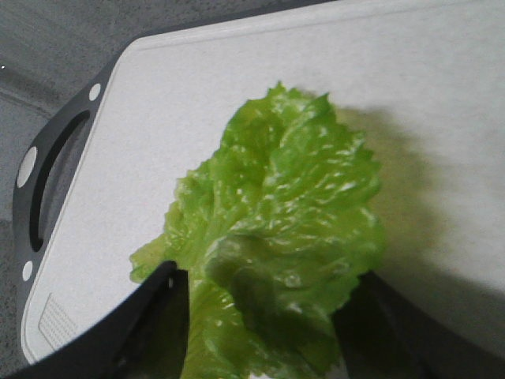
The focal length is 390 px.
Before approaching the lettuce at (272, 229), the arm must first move 0.4 centimeters to the right and 1.1 centimeters up.
